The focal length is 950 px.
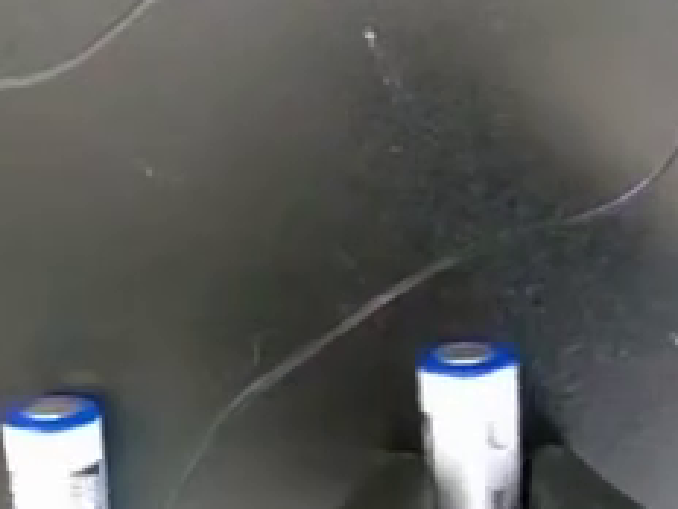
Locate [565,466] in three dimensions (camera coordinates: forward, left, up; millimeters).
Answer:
(98, -24, -22)

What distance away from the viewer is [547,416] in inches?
3.95

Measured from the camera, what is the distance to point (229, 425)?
0.10 metres

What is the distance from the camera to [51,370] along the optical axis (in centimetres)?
10.3

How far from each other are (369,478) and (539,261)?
0.092 ft

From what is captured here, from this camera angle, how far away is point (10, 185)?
98mm

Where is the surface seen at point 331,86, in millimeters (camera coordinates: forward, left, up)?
(93, 1, 16)

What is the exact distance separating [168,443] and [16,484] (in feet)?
0.06

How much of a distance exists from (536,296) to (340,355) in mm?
21

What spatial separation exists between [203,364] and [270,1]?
0.123 ft

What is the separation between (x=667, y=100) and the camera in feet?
0.30

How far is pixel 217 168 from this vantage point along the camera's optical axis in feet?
0.32

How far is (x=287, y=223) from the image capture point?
0.10 metres

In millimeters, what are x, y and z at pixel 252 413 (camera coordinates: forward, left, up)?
(102, 9, -17)

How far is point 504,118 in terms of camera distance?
0.305 ft

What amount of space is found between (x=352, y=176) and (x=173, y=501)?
42 millimetres

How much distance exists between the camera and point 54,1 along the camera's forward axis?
0.305ft
